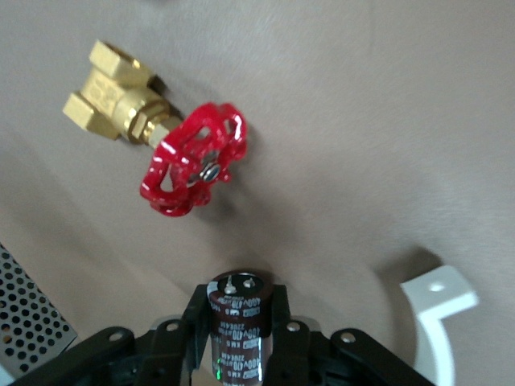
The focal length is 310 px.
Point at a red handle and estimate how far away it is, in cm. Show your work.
Pixel: (197, 152)
Endpoints: (151, 206), (240, 113)
Size in pixels = √((240 − 151)² + (206 − 113)²) = 129 px
True size ≈ 4.9 cm
Depth = focal length × true size ÷ size in pixels = 310 × 4.9 ÷ 129 = 11.8 cm
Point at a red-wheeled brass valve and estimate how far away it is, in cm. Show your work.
Pixel: (115, 104)
Endpoints: (70, 96), (229, 175)
Size in pixels = √((229 − 70)² + (175 − 96)²) = 178 px
True size ≈ 7.3 cm
Depth = focal length × true size ÷ size in pixels = 310 × 7.3 ÷ 178 = 12.7 cm
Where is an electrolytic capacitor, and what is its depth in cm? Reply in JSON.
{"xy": [238, 293], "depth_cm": 14.4}
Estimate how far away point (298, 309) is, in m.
0.168
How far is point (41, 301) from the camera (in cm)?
17.7
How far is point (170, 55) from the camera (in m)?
0.141
